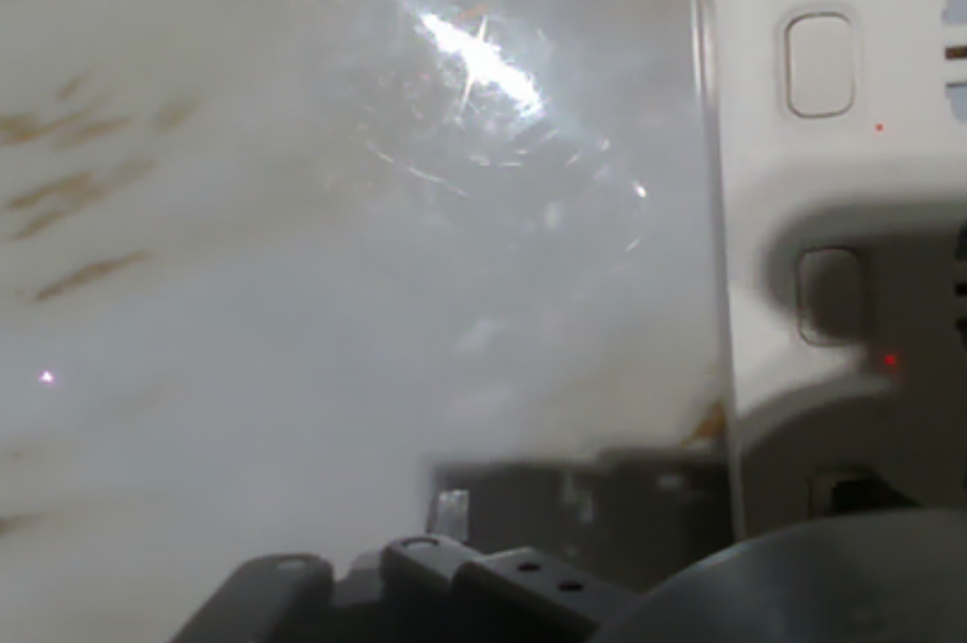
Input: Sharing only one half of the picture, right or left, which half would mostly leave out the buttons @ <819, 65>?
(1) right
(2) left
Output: 2
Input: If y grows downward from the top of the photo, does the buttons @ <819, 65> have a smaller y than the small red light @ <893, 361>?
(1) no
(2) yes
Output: 2
